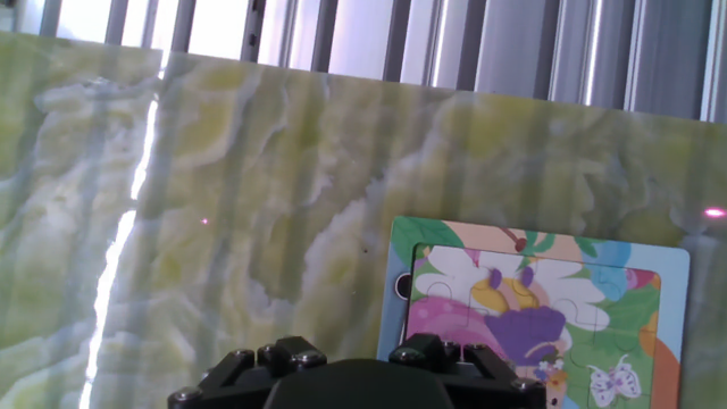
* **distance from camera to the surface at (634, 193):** 10.3 in.
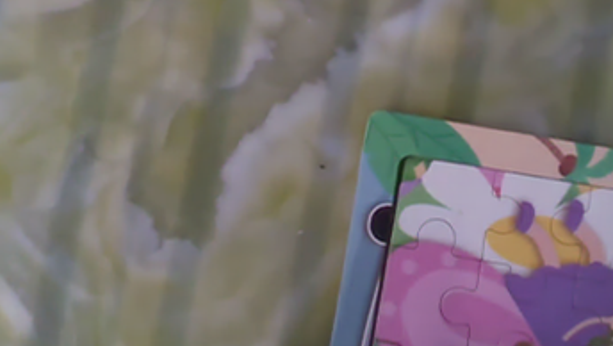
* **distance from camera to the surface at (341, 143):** 10.4 in.
